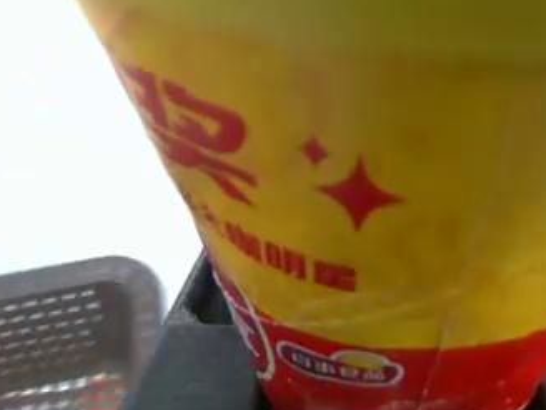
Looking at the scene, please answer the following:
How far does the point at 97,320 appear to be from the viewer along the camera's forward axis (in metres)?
0.341

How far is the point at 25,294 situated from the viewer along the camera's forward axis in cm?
32.0

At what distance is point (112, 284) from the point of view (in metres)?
0.325

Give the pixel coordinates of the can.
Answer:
(411, 219)

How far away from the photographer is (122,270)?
1.083 feet

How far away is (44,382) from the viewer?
362 mm

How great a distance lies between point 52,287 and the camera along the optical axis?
12.70 inches

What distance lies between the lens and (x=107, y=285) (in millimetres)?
326

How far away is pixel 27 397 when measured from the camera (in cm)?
36.1
